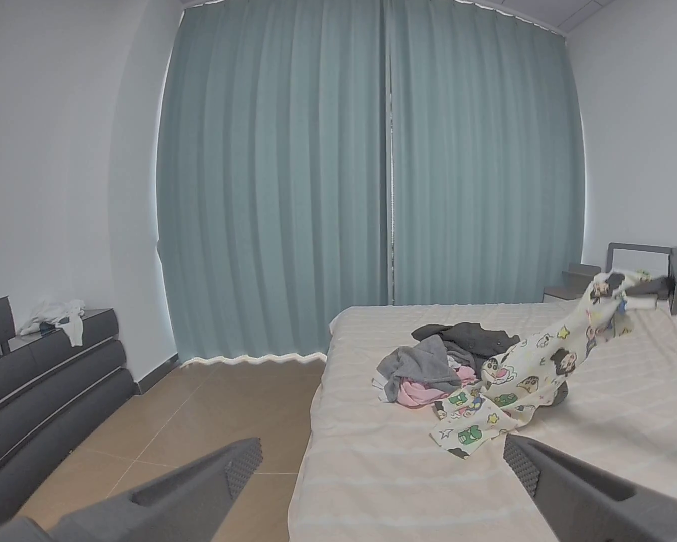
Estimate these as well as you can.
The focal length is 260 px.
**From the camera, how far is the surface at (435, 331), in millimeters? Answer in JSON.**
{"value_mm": 691}

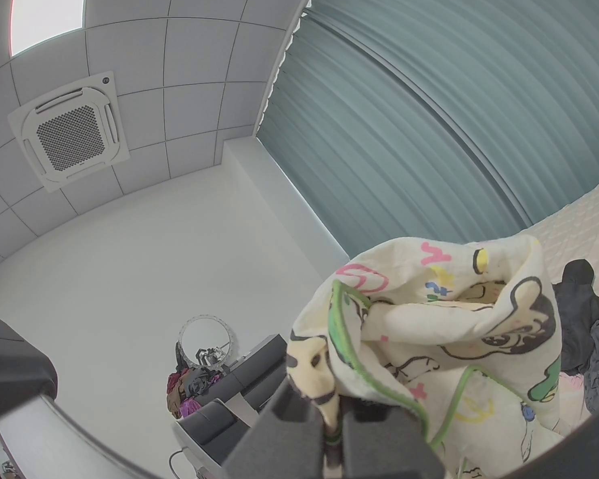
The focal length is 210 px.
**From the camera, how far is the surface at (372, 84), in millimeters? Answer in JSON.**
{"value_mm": 1271}

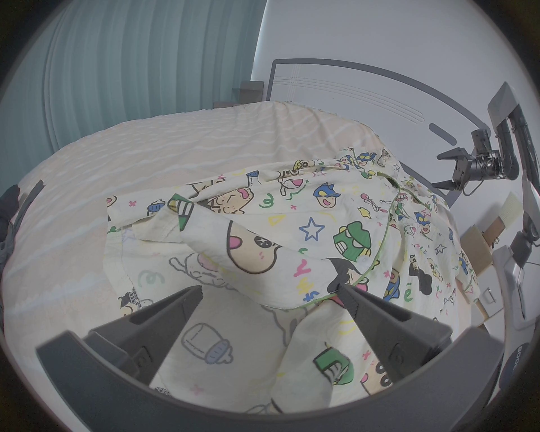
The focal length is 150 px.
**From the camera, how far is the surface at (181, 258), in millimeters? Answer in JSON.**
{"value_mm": 103}

